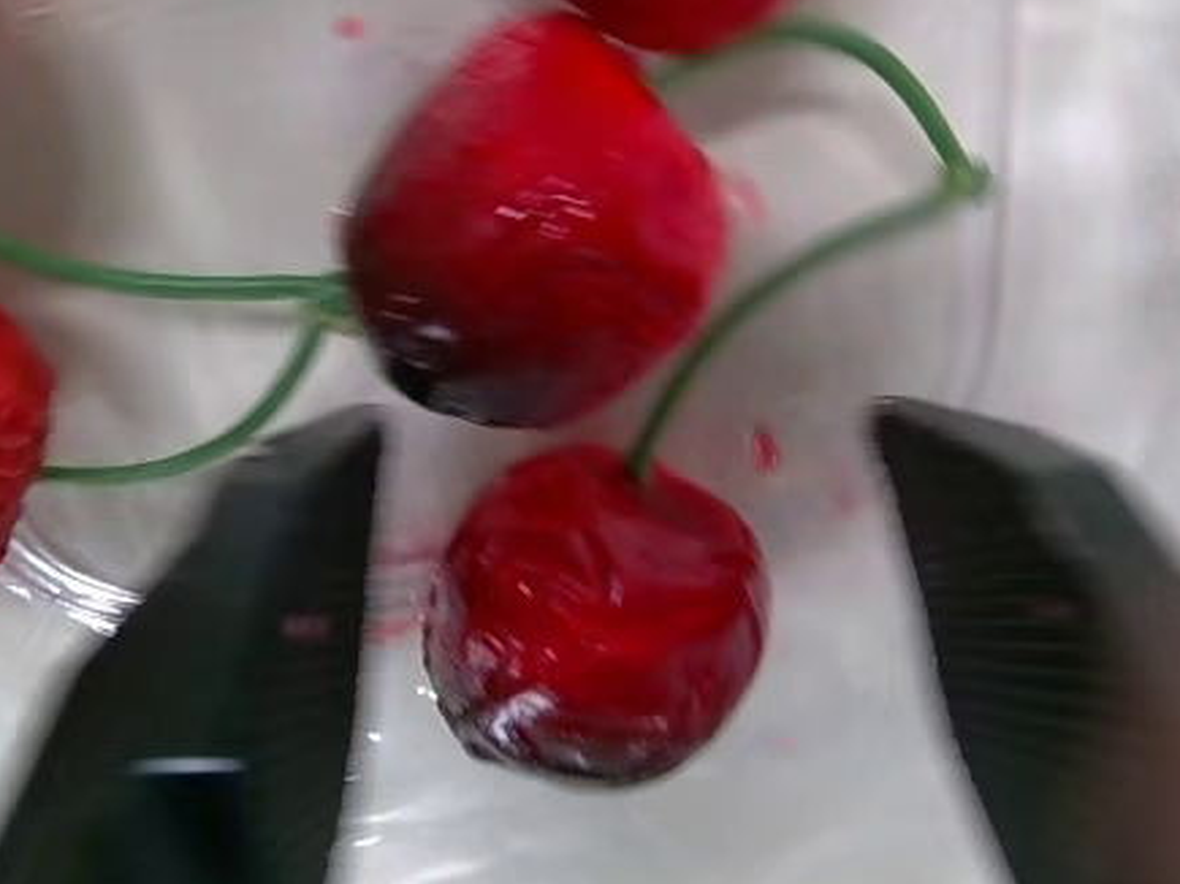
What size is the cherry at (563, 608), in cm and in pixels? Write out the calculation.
Actual size ≈ 3.2 cm
Edges: (439, 573), (757, 664)
Size in pixels = √((757 - 439)² + (664 - 573)²) = 331 px
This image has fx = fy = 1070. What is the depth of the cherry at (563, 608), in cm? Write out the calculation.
Distance = focal length · actual size / size in pixels = 1070 · 3.2 / 331 = 10.3 cm
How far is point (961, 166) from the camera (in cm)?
10.6
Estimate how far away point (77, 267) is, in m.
0.104
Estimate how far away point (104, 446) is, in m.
0.112
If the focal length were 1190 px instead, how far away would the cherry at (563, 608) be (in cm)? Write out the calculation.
Distance = focal length · actual size / size in pixels = 1190 · 3.2 / 331 = 11.5 cm
